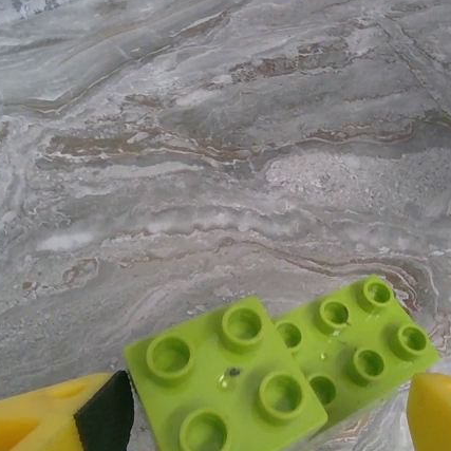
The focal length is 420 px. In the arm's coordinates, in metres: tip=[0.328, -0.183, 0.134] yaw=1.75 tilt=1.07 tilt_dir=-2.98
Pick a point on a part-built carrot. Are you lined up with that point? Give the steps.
Part-built carrot: at (278, 377)
Spot straight below the gripper: (267, 396)
Gap right in the image ≈ 0.003 m
Gap up in the image ≈ 0.003 m
Image right, in the arm's axes = (cos(yaw), sin(yaw)) = (cos(1.75), sin(1.75)) = (-0.178, 0.984)
Image up, in the arm's axes = (-sin(yaw), cos(yaw)) = (-0.984, -0.178)
Move = gap right · image right + gap up · image up = 0.003 · (-0.178, 0.984) + 0.003 · (-0.984, -0.178) = (-0.003, 0.002) m
Goal = tip + move = (0.328, -0.183) + (-0.003, 0.002) = (0.325, -0.181) m
Length of the move = √((-0.003)² + 0.002²) = 0.004 m
Lined up (within 0.02 m)? 0.004 < 0.02, so yes
